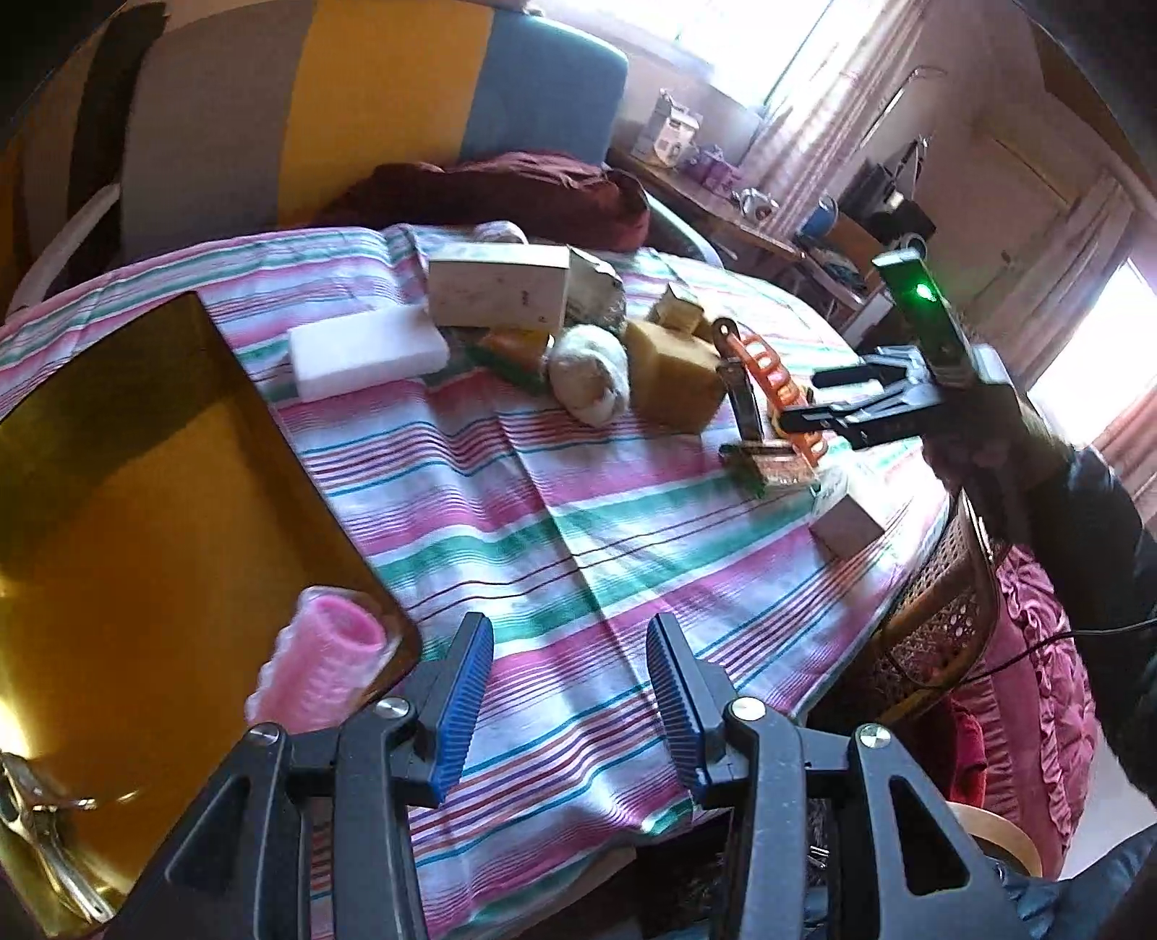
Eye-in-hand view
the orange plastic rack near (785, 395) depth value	297 millimetres.
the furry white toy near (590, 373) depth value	270 millimetres.
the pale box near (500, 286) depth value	270 millimetres.
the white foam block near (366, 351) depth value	235 millimetres.
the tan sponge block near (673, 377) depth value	305 millimetres.
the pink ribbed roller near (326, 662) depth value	109 millimetres.
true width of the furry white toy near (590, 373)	54 millimetres.
